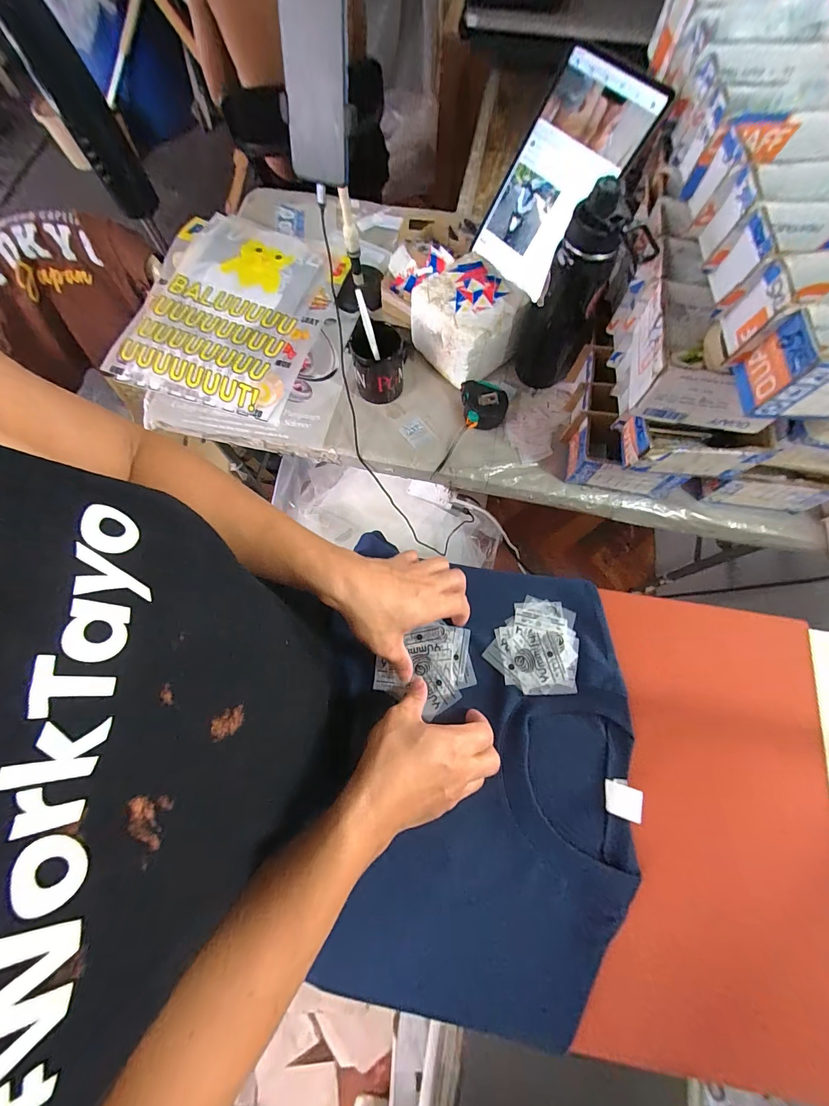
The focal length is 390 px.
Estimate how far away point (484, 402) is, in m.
0.624
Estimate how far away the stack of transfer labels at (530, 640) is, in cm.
41.2
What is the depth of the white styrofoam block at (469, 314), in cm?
65.0
